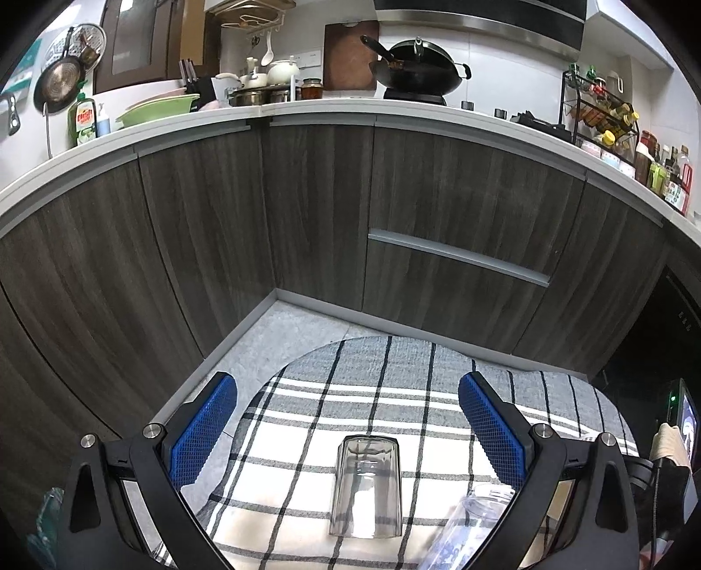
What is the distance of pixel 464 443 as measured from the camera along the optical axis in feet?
0.846

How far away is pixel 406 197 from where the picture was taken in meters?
0.712

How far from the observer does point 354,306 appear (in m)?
1.024

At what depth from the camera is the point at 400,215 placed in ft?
2.466

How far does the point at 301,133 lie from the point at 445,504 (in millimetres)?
902

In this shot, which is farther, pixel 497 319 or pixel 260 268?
pixel 260 268

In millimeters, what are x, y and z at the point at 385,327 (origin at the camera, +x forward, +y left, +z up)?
(1027, -147, -115)

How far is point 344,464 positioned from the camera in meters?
0.193

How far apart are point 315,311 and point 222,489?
966 millimetres

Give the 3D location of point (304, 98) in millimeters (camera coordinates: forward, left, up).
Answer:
(975, 198, 911)

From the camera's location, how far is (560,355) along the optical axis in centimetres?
75.8

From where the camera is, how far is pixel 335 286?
100.5 cm

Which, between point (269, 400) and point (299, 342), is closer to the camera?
point (269, 400)

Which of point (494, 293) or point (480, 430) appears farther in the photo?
point (494, 293)

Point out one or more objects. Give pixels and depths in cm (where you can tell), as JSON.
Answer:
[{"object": "clear glass tumbler", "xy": [366, 485]}, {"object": "checked cloth", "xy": [394, 394], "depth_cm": 31.5}]

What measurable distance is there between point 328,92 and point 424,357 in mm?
1292

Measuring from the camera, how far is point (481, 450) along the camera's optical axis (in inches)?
9.72

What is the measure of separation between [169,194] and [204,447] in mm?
667
